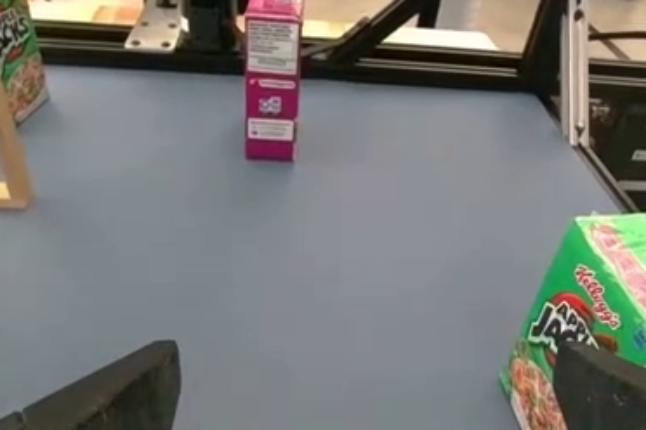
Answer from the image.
Input: what's the in-plane offset to the pink box at (273, 16) from the tool tip's line
Output: 4.4 centimeters left / 8.8 centimeters up
Input: Give the straight-line distance between the green cereal box at (629, 299) and the tool tip.
Output: 15.2 centimeters
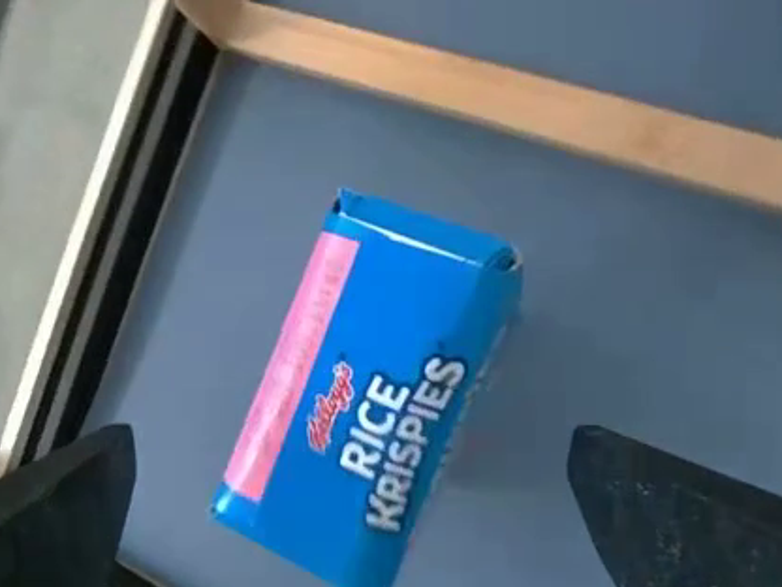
Input: what's the in-plane offset to the blue cereal box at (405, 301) from the tool tip's line
Output: 0.9 centimeters right / 2.4 centimeters up
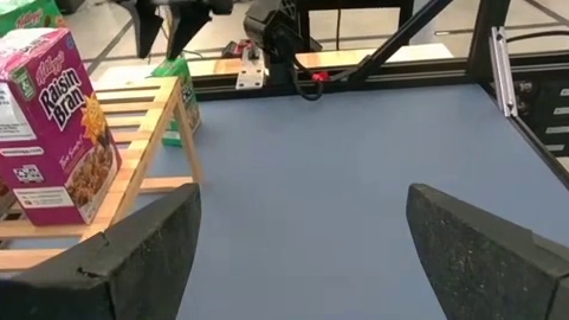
Input: what's the in-plane offset to the pink Raisin Bran box at (21, 91) from the tool tip's line
Output: 14.9 centimeters left / 0.5 centimeters up
